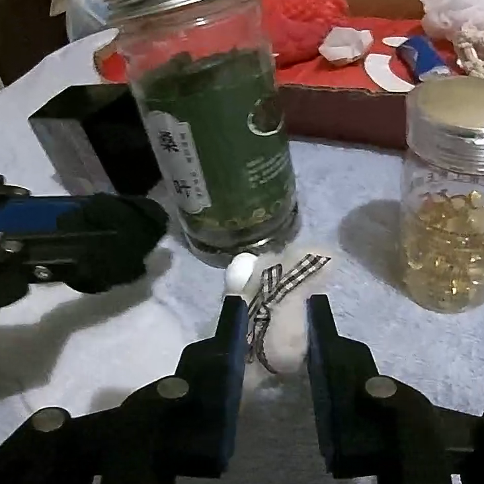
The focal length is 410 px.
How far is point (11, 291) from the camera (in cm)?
10.7
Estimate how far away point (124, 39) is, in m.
0.128
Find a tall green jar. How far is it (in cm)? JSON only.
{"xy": [193, 43], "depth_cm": 12.4}
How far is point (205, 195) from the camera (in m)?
0.157
